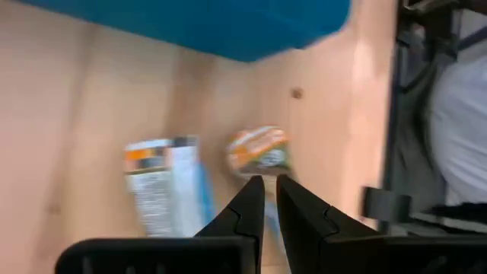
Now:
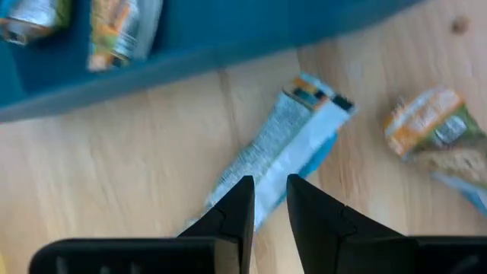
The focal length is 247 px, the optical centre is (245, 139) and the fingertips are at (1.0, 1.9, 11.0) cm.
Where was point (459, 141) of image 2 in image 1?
[277, 167]
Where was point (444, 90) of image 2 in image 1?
[277, 129]
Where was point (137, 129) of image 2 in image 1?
out of view
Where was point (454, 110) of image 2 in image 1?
[280, 145]
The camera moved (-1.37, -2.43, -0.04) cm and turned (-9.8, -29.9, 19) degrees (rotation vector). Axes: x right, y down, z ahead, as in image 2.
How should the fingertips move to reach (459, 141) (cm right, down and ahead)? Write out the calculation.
In image 1: (277, 167)
Lens distortion: small
With the camera's turn undone = (277, 167) rotated by (9.8, 29.9, -19) degrees = (433, 86)
Shift in y = 86 - 141 = -55 px
Pixels from centre = 86 - 139 = -53 px
Depth = (focal length * move down - pixels from centre * move ahead) / shift = (247 * (-2.43) - (-53) * (-0.04)) / (-55) = (-600.21 - 2.12) / (-55) = -602.33 / (-55) = 11.0 cm
Right of the camera ≈ 9.7 cm
Down from the camera ≈ 0.1 cm
From the fingertips = (right, down, depth) - fingertips = (9.7, 0.1, 11.0) - (1.0, 1.9, 11.0) = (8.7, -1.8, 0.0) cm
Between the fingers? no
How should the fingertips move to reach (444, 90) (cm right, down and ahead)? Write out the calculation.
In image 1: (277, 129)
Lens distortion: small
With the camera's turn undone = (277, 129) rotated by (9.8, 29.9, -19) degrees = (418, 40)
Shift in y = 40 - 90 = -50 px
Pixels from centre = 40 - 139 = -99 px
Depth = (focal length * move down - pixels from centre * move ahead) / shift = (247 * (-2.43) - (-99) * (-0.04)) / (-50) = (-600.21 - 3.96) / (-50) = -604.17 / (-50) = 12.1 cm
Right of the camera ≈ 9.9 cm
Down from the camera ≈ -2.4 cm
From the fingertips = (right, down, depth) - fingertips = (9.9, -2.4, 12.1) - (1.0, 1.9, 11.0) = (8.9, -4.3, 1.1) cm
Between the fingers? no
